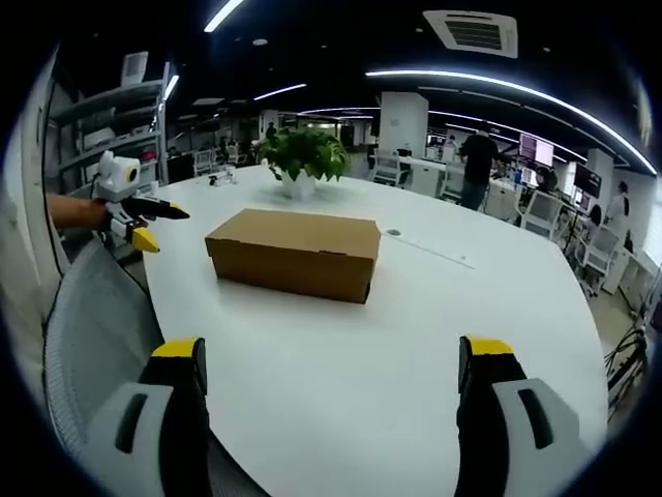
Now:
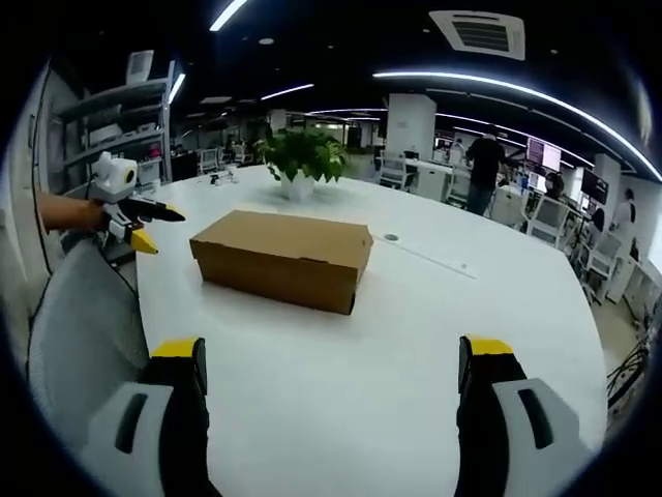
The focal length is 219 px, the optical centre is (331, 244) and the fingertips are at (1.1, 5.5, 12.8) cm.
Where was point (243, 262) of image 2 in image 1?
[261, 257]
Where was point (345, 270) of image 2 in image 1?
[363, 261]
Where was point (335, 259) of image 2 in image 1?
[352, 251]
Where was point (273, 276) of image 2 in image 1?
[288, 270]
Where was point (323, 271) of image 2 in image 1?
[341, 263]
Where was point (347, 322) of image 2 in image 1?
[362, 311]
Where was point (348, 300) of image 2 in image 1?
[363, 290]
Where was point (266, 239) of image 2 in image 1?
[283, 235]
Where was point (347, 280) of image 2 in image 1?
[364, 270]
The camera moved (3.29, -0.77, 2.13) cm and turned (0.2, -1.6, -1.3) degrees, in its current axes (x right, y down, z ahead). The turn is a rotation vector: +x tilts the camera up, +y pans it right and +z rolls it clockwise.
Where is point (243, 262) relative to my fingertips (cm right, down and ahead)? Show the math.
In image 1: (261, 257)
Lens distortion: too large to triangulate
Depth by eye ≈ 32.4 cm
Right of the camera ≈ -13.9 cm
Down from the camera ≈ 2.8 cm
From the fingertips = (right, down, depth) - fingertips = (-13.9, 2.8, 32.4) - (1.1, 5.5, 12.8) = (-15.0, -2.7, 19.6) cm
Between the fingers? no
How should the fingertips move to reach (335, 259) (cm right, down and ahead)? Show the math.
In image 1: (352, 251)
Lens distortion: small
Corrected for the turn = (352, 251) rotated by (-0.2, 1.6, 1.3) degrees = (358, 252)
Parallax in x = 358 - 335 = 23 px
Pixels from centre = 358 - 331 = 27 px
Depth = (focal length * move right - pixels from centre * move ahead) / parallax = (219 * 3.29 - 27 * 2.13) / 23 = (720.51 - 57.51) / 23 = 663 / 23 = 28.8 cm
Right of the camera = (x - centre x) * depth / focal length = (335 - 331) * 28.8 / 219 = 0.5 cm
Down from the camera = (y - centre y) * depth / focal length = (259 - 244) * 28.8 / 219 = 2.0 cm
From the fingertips = (right, down, depth) - fingertips = (0.5, 2.0, 28.8) - (1.1, 5.5, 12.8) = (-0.6, -3.5, 16.0) cm
Between the fingers? no
